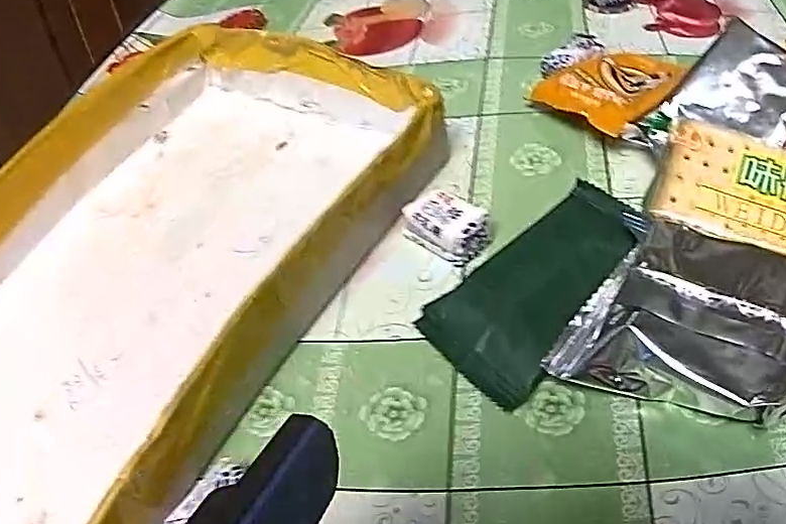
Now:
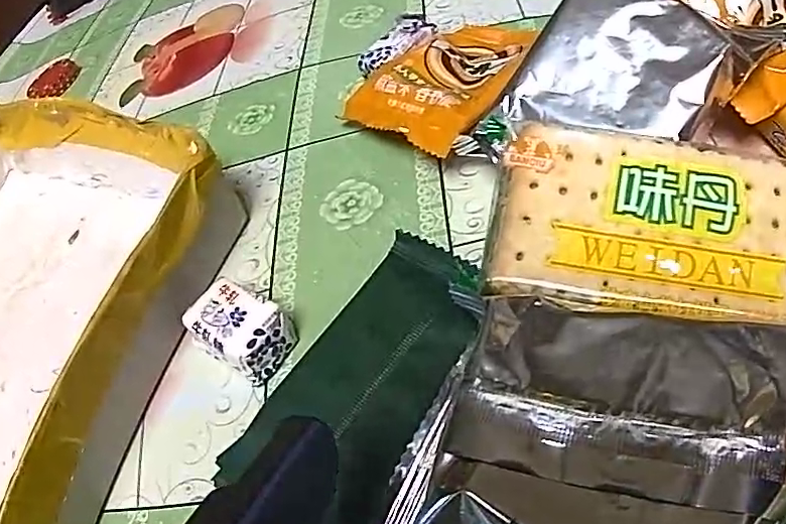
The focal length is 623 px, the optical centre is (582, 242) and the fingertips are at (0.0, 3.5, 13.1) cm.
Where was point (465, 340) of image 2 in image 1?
[627, 247]
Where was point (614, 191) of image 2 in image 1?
[738, 170]
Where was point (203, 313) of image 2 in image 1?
[423, 207]
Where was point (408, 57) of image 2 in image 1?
[585, 65]
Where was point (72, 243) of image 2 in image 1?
[280, 150]
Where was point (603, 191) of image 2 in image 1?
[731, 169]
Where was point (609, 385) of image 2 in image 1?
[725, 280]
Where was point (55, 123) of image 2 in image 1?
[278, 53]
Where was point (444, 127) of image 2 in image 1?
[616, 117]
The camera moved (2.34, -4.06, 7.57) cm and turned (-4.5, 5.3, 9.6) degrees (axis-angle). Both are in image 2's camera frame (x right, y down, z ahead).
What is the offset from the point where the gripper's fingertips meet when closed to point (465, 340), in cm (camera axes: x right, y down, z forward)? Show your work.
Match in image 1: (627, 247)
Lens distortion: small
Without the rotation = (627, 247) rotated by (4.5, -5.3, -9.6) degrees = (566, 195)
Disparity in y = 195 - 340 = -145 px
Pixels from centre = 195 - 242 = -47 px
Depth = (focal length × move down - pixels from centre × move ahead) / disparity = (623 × (-4.06) - (-47) × 7.57) / (-145) = (-2529.38 - (-355.79)) / (-145) = -2173.59 / (-145) = 15.0 cm
Right of the camera = (x - centre x) × depth / focal length = (465 - 582) × 15.0 / 623 = -2.8 cm
Down from the camera = (y - centre y) × depth / focal length = (340 - 242) × 15.0 / 623 = 2.4 cm
Offset = (right, down, depth) - fingertips = (-2.8, 2.4, 15.0) - (0.0, 3.5, 13.1) = (-2.8, -1.1, 1.9) cm
Between the fingers? no
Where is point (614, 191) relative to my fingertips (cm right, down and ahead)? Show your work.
Match in image 1: (738, 170)
Lens distortion: small
Without the rotation = (738, 170) rotated by (4.5, -5.3, -9.6) degrees = (662, 102)
Disparity in y = 102 - 191 = -89 px
Pixels from centre = 102 - 242 = -140 px
Depth = (focal length × move down - pixels from centre × move ahead) / disparity = (623 × (-4.06) - (-140) × 7.57) / (-89) = (-2529.38 - (-1059.8)) / (-89) = -1469.58 / (-89) = 16.5 cm
Right of the camera = (x - centre x) × depth / focal length = (614 - 582) × 16.5 / 623 = 0.8 cm
Down from the camera = (y - centre y) × depth / focal length = (191 - 242) × 16.5 / 623 = -1.4 cm
Offset = (right, down, depth) - fingertips = (0.8, -1.4, 16.5) - (0.0, 3.5, 13.1) = (0.8, -4.9, 3.4) cm
Between the fingers? no
